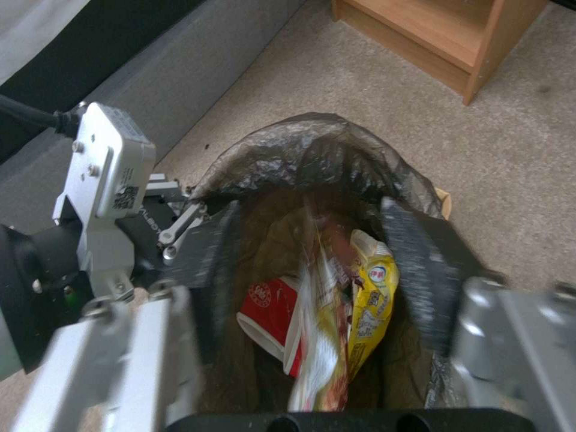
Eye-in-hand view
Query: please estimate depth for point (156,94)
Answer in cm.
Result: 64.7 centimetres.
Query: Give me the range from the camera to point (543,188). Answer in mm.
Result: 528 millimetres.
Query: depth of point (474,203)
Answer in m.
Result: 0.543 metres.
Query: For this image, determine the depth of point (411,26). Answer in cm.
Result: 65.8 centimetres.
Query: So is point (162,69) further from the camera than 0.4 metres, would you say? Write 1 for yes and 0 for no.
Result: 1
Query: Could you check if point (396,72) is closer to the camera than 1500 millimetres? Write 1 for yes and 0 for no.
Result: 1
